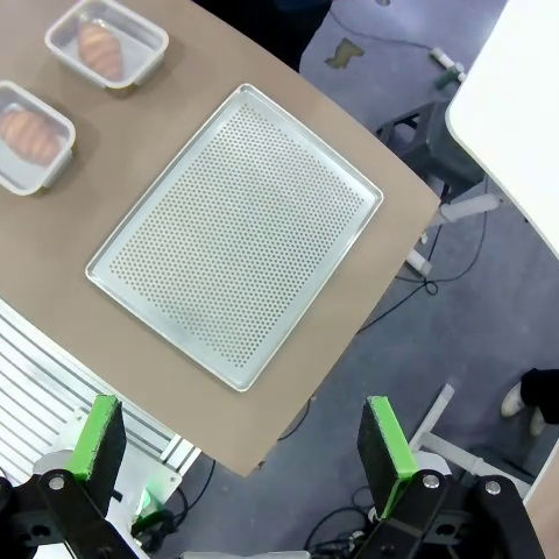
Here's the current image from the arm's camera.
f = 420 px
- What does the perforated metal tray at column 223, row 255 measure across?
- It measures about 30.7 centimeters.
- Let me know the depth of the container at column 21, row 175.
- 59.3 centimeters from the camera.
